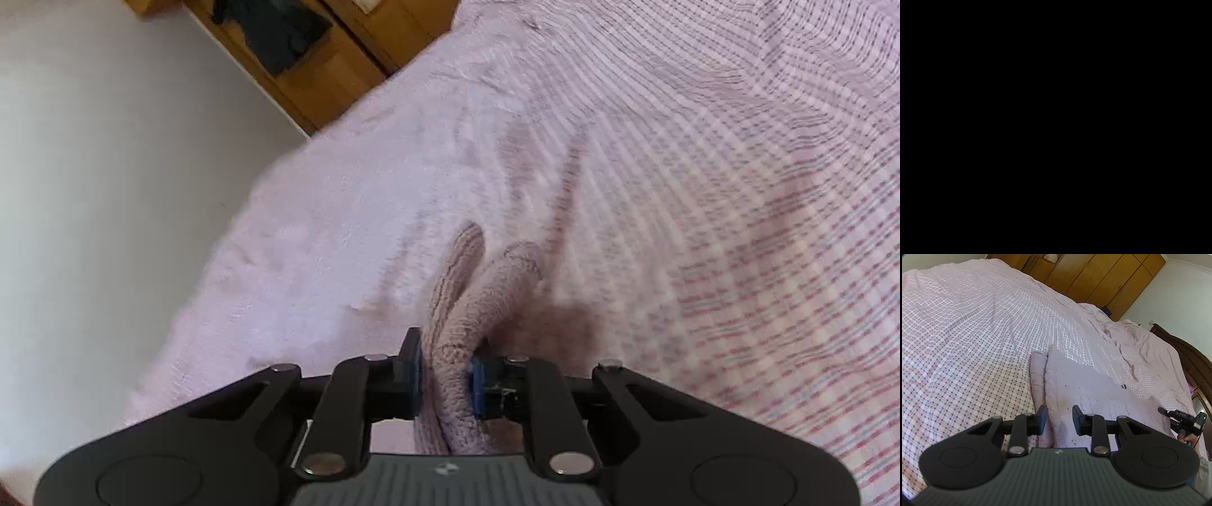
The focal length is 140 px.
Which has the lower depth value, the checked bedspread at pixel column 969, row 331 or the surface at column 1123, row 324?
the checked bedspread at pixel column 969, row 331
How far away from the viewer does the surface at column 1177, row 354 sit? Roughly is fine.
113cm
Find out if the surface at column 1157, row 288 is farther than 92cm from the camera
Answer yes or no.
yes
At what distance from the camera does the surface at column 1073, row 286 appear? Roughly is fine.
242cm
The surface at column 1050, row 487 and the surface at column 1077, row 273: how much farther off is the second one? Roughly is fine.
219cm
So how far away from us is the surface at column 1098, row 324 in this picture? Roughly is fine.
114cm
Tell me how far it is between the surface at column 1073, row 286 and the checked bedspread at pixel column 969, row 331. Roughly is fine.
277cm
